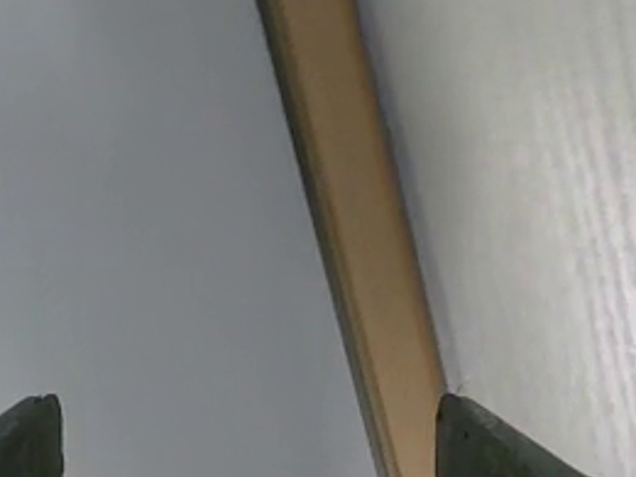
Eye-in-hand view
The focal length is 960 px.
point (8, 64) depth value (centimeters): 24.1
point (167, 380) camera range (centimeters): 24.8
point (370, 331) depth from viewpoint (centimeters): 23.3
point (265, 179) depth estimate (centimeters): 23.6
point (331, 101) distance from lens (centimeters): 22.6
line length point (311, 329) to point (370, 331) (centimeters): 1.6
